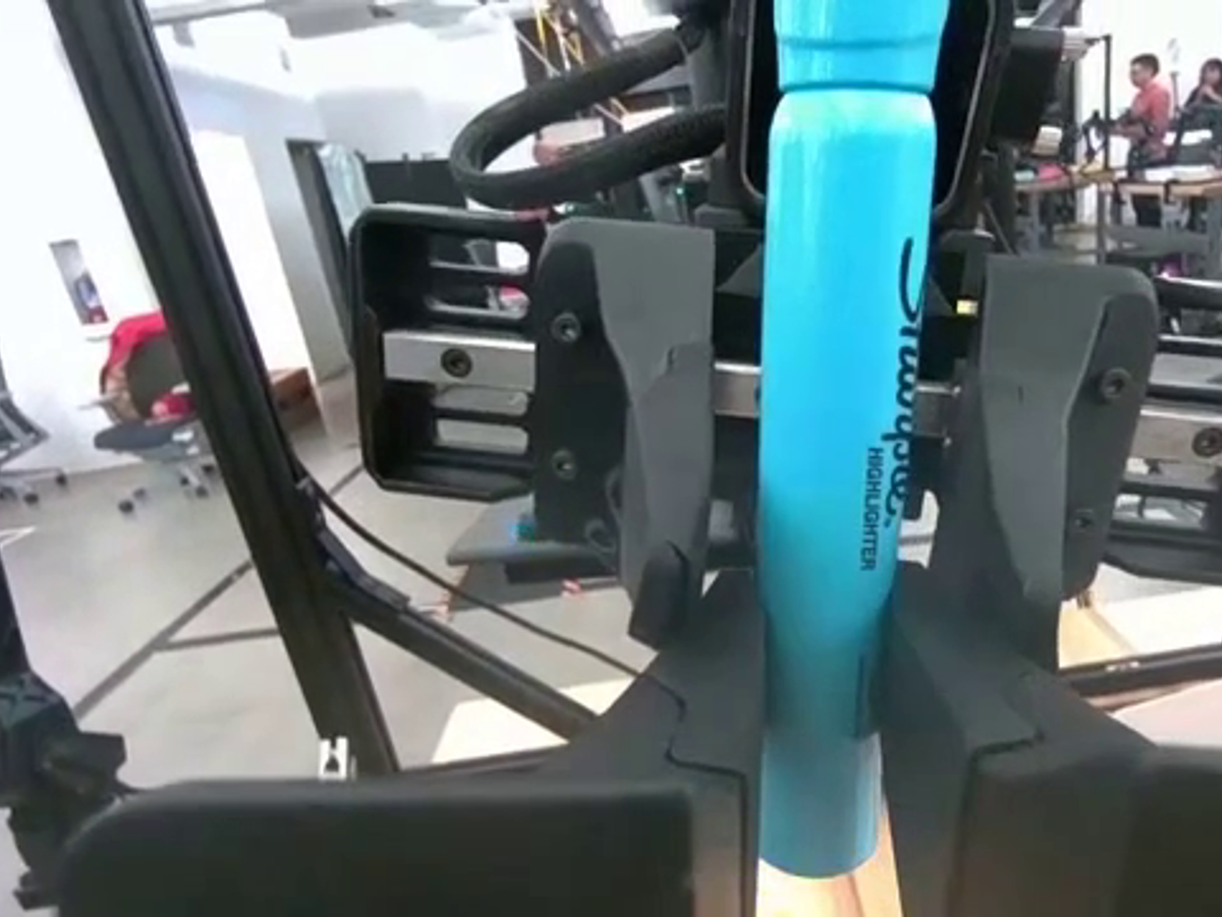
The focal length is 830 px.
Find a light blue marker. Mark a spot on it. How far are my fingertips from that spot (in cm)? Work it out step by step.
Where the fingertips would meet: pixel (805, 604), depth ≈ 10.9 cm
Light blue marker: pixel (854, 131), depth ≈ 7.7 cm
Ahead = object depth − fingertip depth = 7.7 − 10.9 = -3.2 cm
Right of the fingertips ≈ 0.2 cm
Down from the fingertips ≈ -5.0 cm
Total distance = √(ahead² + right² + down²) = √((-3.2)² + 0.2² + (-5.0)²) = 5.9 cm
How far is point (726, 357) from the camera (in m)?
0.145
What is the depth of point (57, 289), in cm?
444.8
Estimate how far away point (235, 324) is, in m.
0.500
